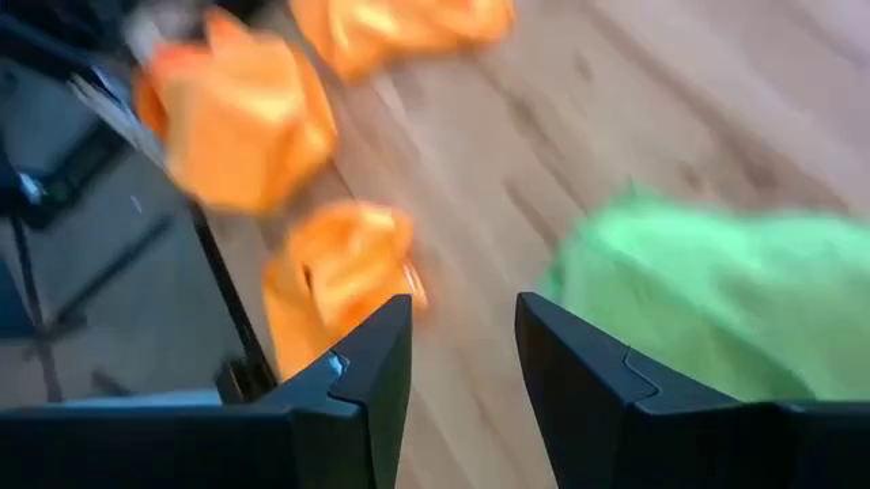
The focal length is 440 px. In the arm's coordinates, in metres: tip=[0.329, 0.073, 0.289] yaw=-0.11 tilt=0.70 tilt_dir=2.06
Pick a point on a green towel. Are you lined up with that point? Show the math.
Green towel: pixel (729, 292)
Spot straight below the gripper: (596, 327)
Error right in the image ≈ 0.078 m
Error up in the image ≈ 0.015 m
Image right, in the arm's axes = (cos(yaw), sin(yaw)) = (cos(-0.11), sin(-0.11)) = (0.994, -0.110)
Image up, in the arm's axes = (-sin(yaw), cos(yaw)) = (0.110, 0.994)
Move = error right × image right + error up × image up = 0.078 × (0.994, -0.110) + 0.015 × (0.110, 0.994) = (0.079, 0.006) m
New position = tip + move = (0.329, 0.073) + (0.079, 0.006) = (0.408, 0.079) m
Distance to move = √(0.079² + 0.006²) = 0.079 m
Lined up (within 0.02 m)? 0.079 ≥ 0.02, so no
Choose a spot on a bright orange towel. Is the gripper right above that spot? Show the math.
Bright orange towel: pixel (340, 269)
Spot straight below the gripper: (596, 327)
Error right in the image ≈ -0.219 m
Error up in the image ≈ 0.053 m
Image right, in the arm's axes = (cos(yaw), sin(yaw)) = (cos(-0.11), sin(-0.11)) = (0.994, -0.110)
Image up, in the arm's axes = (-sin(yaw), cos(yaw)) = (0.110, 0.994)
Move = error right × image right + error up × image up = -0.219 × (0.994, -0.110) + 0.053 × (0.110, 0.994) = (-0.212, 0.077) m
New position = tip + move = (0.329, 0.073) + (-0.212, 0.077) = (0.117, 0.150) m
Distance to move = √((-0.212)² + 0.077²) = 0.226 m
Lined up (within 0.02 m)? 0.226 ≥ 0.02, so no
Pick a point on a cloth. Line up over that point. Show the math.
Cloth: pixel (231, 97)
Spot straight below the gripper: (596, 327)
Error right in the image ≈ -0.290 m
Error up in the image ≈ 0.207 m
Image right, in the arm's axes = (cos(yaw), sin(yaw)) = (cos(-0.11), sin(-0.11)) = (0.994, -0.110)
Image up, in the arm's axes = (-sin(yaw), cos(yaw)) = (0.110, 0.994)
Move = error right × image right + error up × image up = -0.290 × (0.994, -0.110) + 0.207 × (0.110, 0.994) = (-0.265, 0.238) m
New position = tip + move = (0.329, 0.073) + (-0.265, 0.238) = (0.064, 0.311) m
Distance to move = √((-0.265)² + 0.238²) = 0.356 m
Already lined up (within 0.02 m)? 0.356 ≥ 0.02, so no
